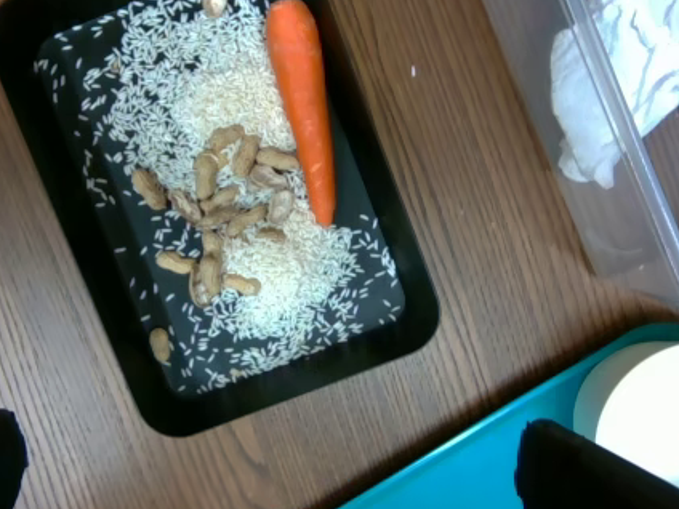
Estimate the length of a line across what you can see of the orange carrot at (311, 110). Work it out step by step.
Physical size ≈ 2.4 cm
Opposite edges: (286, 116), (327, 108)
Size in pixels = √((327 − 286)² + (116 − 108)²) = 42 px
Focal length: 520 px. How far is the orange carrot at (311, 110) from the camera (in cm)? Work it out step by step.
Distance from the camera = focal length × physical size / size in pixels = 520 × 2.4 / 42 = 29.7 cm
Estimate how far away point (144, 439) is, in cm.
34.7
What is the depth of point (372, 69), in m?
0.326
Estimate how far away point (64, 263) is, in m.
0.337
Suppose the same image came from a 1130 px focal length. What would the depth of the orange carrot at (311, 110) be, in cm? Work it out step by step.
Distance from the camera = focal length × physical size / size in pixels = 1130 × 2.4 / 42 = 64.6 cm
